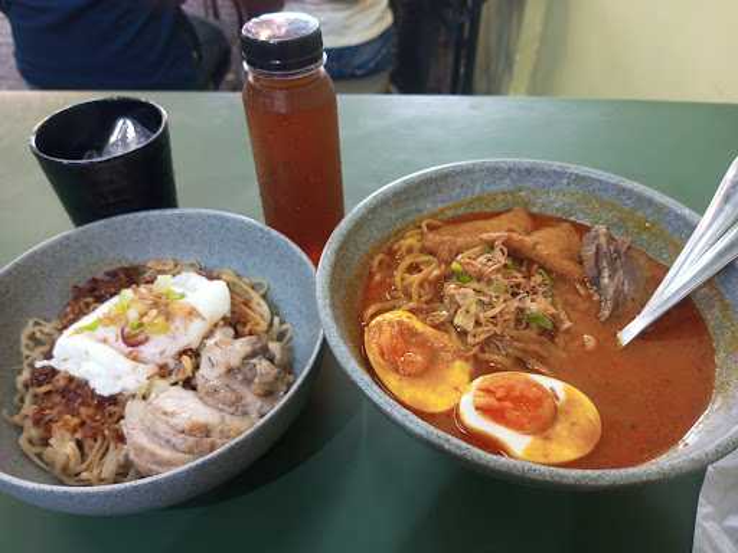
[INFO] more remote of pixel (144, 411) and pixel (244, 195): pixel (244, 195)
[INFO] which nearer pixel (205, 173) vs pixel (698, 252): pixel (698, 252)
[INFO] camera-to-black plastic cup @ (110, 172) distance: 51.9 cm
